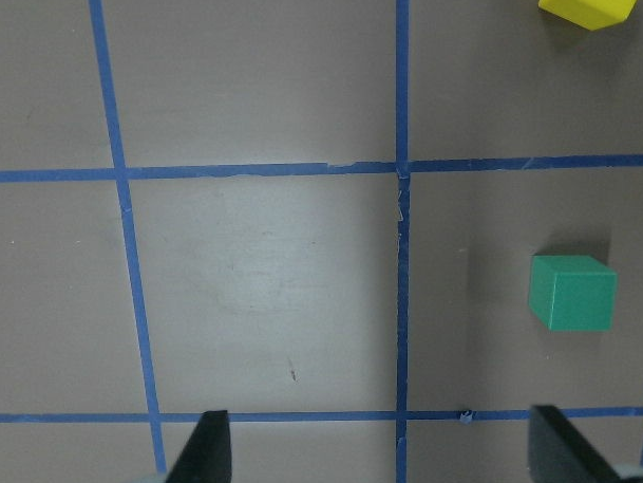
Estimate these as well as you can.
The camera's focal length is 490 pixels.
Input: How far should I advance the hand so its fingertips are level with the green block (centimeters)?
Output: 22.4 cm or so.
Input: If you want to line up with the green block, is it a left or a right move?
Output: That's right.
